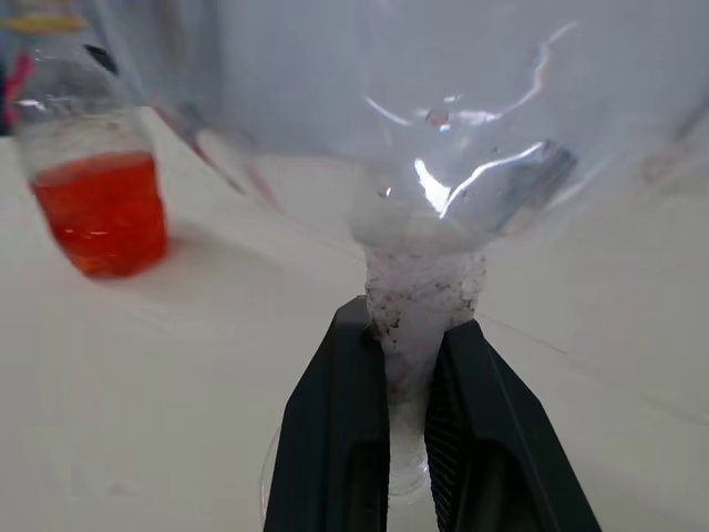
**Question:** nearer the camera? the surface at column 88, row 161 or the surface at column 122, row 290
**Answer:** The surface at column 88, row 161 is the nearer one.

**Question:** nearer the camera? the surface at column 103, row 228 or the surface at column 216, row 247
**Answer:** The surface at column 103, row 228 is the nearer one.

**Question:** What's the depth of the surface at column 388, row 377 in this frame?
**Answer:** I'd estimate 7.5 centimetres.

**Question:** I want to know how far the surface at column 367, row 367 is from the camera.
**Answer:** It's roughly 6.8 centimetres from the lens.

